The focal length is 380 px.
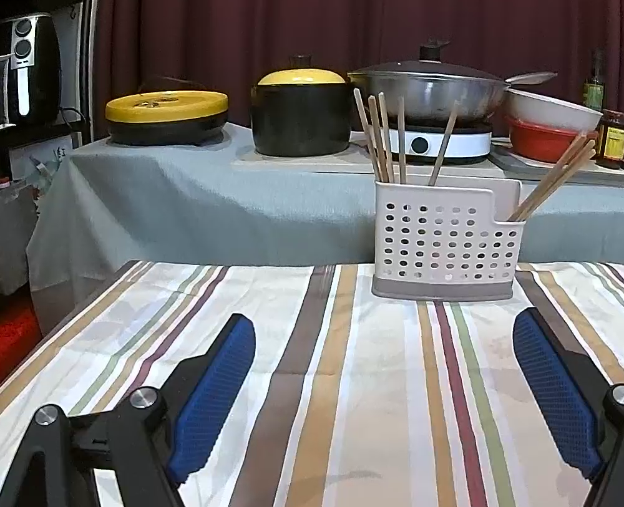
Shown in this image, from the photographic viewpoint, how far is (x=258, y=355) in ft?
1.244

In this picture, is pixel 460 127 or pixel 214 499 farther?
pixel 460 127

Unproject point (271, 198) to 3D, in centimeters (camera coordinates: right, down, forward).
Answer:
(-7.0, -9.0, 63.6)

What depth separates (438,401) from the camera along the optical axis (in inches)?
11.91

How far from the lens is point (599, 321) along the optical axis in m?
0.368

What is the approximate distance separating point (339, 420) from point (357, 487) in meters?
0.069

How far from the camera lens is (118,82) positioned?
104.0 centimetres

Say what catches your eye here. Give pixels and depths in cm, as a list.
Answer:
- grey-covered counter (191, 184): 65.3 cm
- striped tablecloth (378, 421): 29.0 cm
- hotplate (470, 144): 62.3 cm
- black pot (300, 113): 69.4 cm
- white perforated utensil holder (443, 241): 43.0 cm
- yellow-lidded pan (166, 113): 69.4 cm

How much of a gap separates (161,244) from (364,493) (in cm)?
60.9

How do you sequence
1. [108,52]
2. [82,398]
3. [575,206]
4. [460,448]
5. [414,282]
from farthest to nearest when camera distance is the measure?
[108,52], [575,206], [414,282], [82,398], [460,448]

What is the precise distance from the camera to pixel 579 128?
1.894 feet

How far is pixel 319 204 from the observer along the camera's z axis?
0.621 metres

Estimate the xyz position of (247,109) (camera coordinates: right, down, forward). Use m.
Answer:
(-0.208, -0.428, 1.094)

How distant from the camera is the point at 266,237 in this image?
2.108ft

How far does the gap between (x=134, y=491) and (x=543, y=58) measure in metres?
1.252

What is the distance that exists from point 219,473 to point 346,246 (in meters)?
0.432

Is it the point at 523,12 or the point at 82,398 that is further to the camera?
the point at 523,12

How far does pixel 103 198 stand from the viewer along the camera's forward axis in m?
0.709
